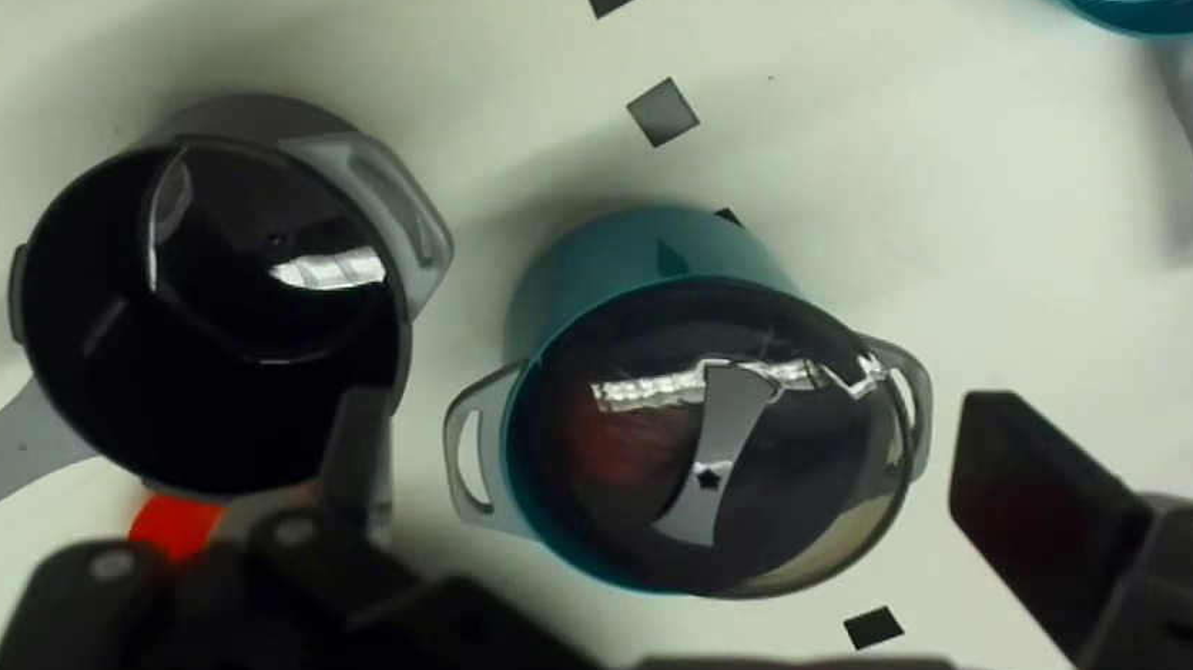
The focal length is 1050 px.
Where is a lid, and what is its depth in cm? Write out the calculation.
Position in the image: (674, 434)
Edges: (536, 357), (884, 531)
Apparent size = √((884 - 536)² + (531 - 357)²) = 389 px
Actual size ≈ 12.4 cm
Distance = focal length · actual size / apparent size = 1050 · 12.4 / 389 = 33.5 cm
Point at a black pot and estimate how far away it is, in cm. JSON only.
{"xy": [210, 320], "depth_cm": 38.5}
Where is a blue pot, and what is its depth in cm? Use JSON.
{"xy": [646, 255], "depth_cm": 32.0}
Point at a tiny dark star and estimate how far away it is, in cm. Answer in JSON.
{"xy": [710, 481], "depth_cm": 31.2}
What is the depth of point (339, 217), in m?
0.369
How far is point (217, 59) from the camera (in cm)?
35.3
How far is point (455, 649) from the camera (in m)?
0.089
